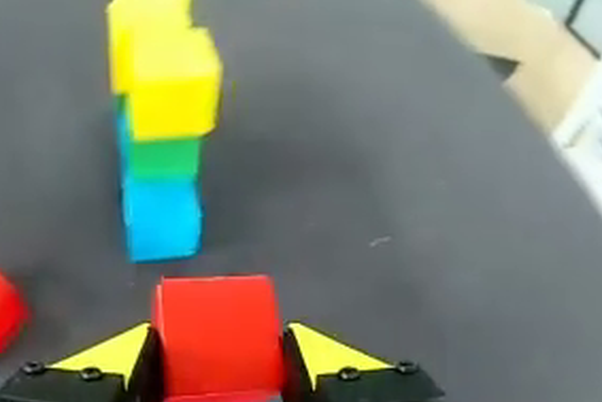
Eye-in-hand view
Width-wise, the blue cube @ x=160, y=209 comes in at 0.033 m.
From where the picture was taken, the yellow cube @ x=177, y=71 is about 0.153 m away.
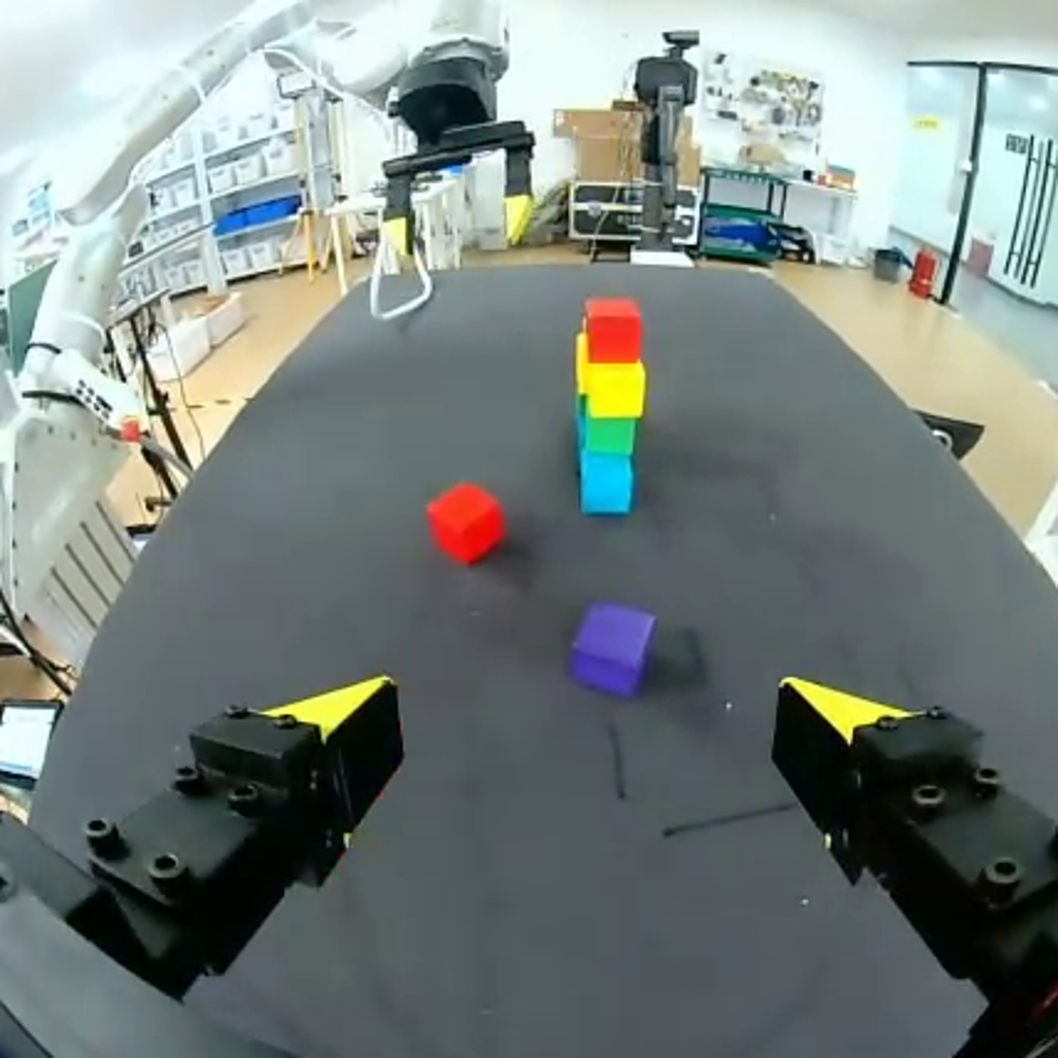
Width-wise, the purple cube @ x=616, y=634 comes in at 0.030 m.
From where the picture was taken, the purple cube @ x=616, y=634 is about 0.224 m away.
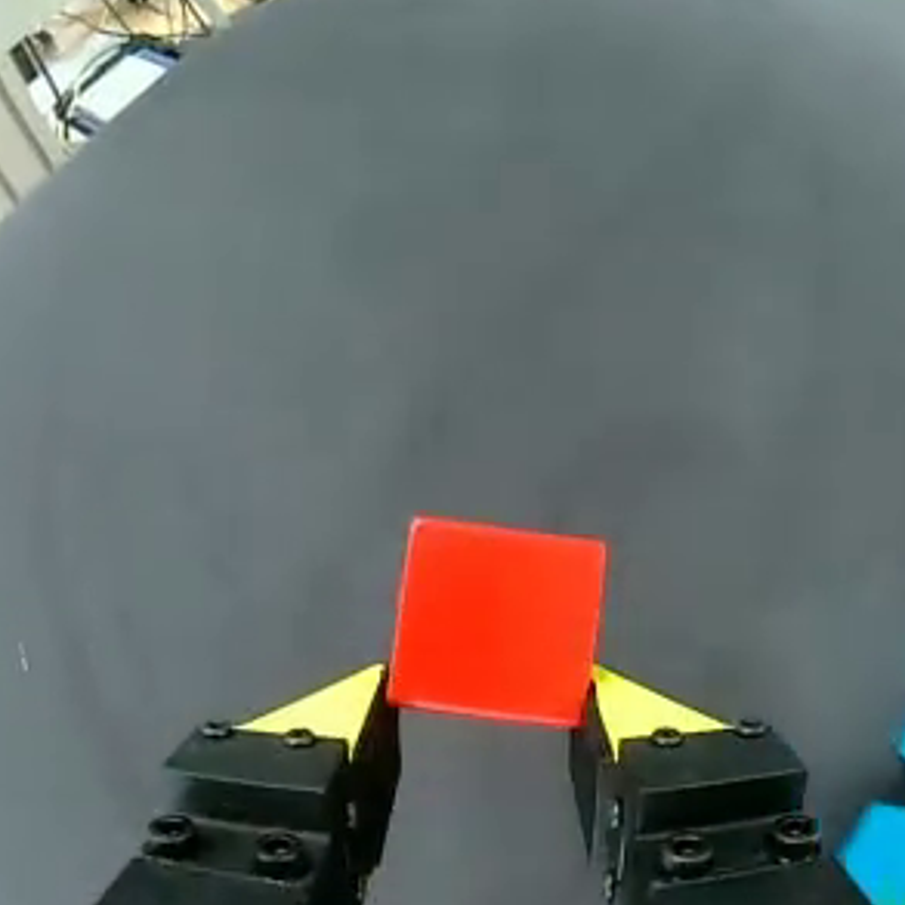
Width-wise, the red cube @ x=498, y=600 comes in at 0.028 m.
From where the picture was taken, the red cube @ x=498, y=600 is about 0.092 m away.
